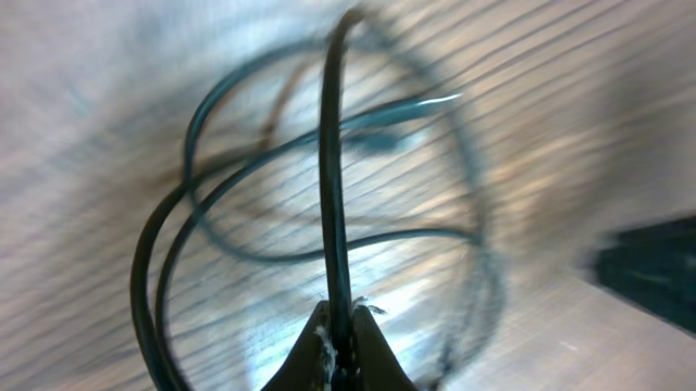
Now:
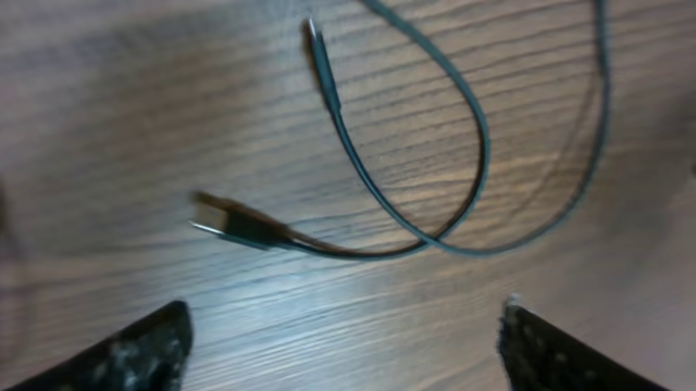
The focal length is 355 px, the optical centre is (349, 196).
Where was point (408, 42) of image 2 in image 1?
[379, 68]
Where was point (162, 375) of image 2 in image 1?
on the gripper
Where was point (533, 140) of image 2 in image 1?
[541, 128]
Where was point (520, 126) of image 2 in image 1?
[523, 118]
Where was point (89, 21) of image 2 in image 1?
[64, 136]
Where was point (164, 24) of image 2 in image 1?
[135, 119]
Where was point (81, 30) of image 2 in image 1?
[58, 147]
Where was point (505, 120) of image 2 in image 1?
[504, 116]
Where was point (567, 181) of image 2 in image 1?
[593, 160]
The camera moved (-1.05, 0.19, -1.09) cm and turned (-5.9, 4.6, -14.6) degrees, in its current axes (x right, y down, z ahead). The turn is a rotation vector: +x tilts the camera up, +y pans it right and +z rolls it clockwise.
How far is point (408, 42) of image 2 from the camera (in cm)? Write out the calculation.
Same point in image 1: (379, 68)
Lens distortion: small
Without the rotation = (379, 68) rotated by (5.9, -4.6, 14.6) degrees = (388, 35)
Disparity in x = 388 − 408 = -20 px
Pixels from centre = 388 − 349 = 39 px
Depth = (focal length × move right − pixels from centre × move ahead) ÷ disparity = (355 × (-1.05) − 39 × (-1.09)) ÷ (-20) = (-372.75 − (-42.51)) ÷ (-20) = -330.24 ÷ (-20) = 16.5 cm
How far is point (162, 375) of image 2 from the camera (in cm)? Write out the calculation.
Same point in image 1: it moves with the camera, so can't triangulate
Depth by eye ≈ 8.2 cm
